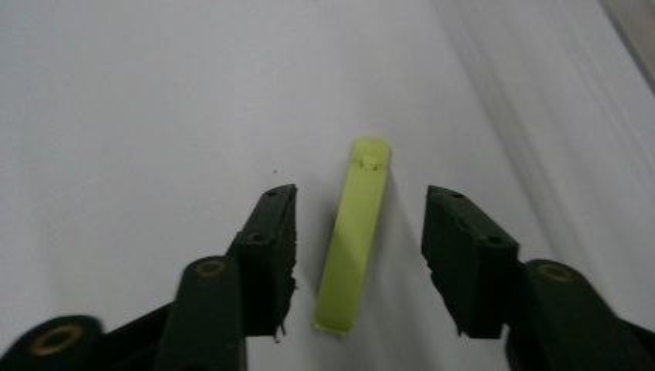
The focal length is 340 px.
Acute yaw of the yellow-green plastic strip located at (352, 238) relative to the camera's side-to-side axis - 76°
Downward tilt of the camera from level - 79°
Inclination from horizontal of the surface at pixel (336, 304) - 3°
